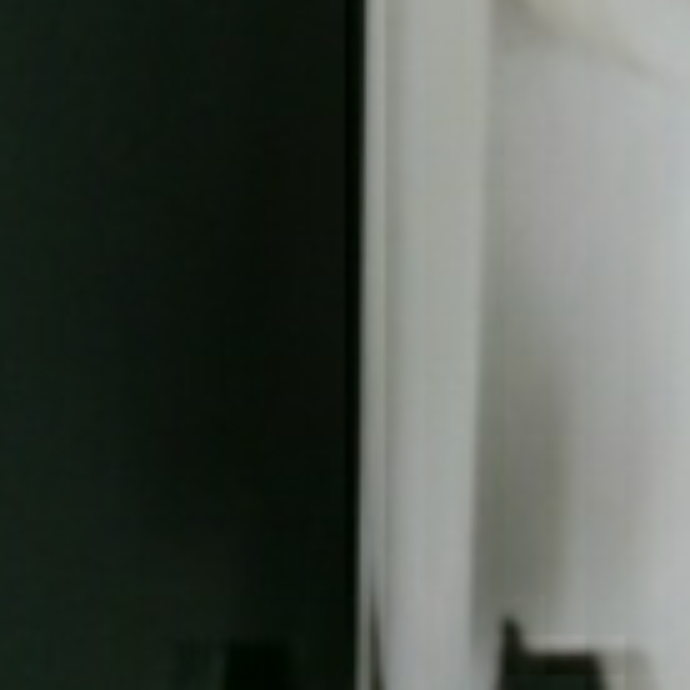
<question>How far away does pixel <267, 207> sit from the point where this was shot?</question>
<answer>0.093 meters.</answer>
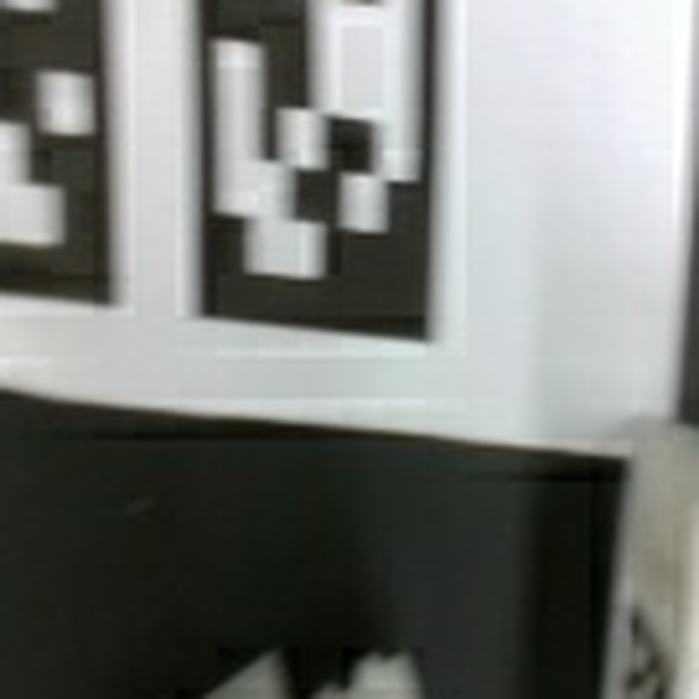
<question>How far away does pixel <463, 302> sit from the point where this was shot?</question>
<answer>0.162 meters.</answer>
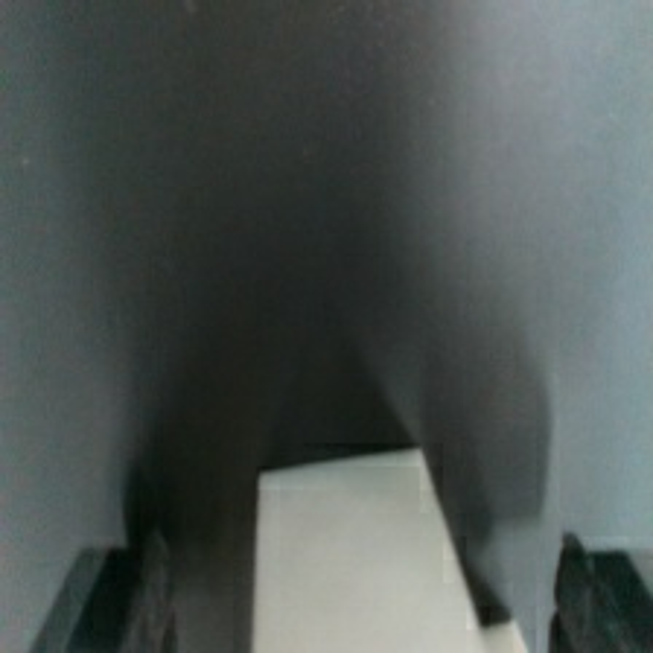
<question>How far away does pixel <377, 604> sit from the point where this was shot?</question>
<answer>0.062 meters.</answer>
